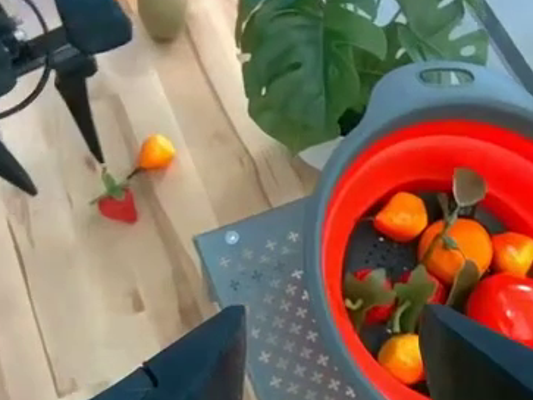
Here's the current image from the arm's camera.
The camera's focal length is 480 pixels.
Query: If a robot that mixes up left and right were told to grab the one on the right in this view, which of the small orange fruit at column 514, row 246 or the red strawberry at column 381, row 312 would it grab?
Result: the red strawberry
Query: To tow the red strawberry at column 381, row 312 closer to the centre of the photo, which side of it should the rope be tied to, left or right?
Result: left
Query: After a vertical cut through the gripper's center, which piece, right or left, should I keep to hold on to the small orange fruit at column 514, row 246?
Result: right
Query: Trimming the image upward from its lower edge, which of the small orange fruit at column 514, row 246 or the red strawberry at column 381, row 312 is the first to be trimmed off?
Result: the red strawberry
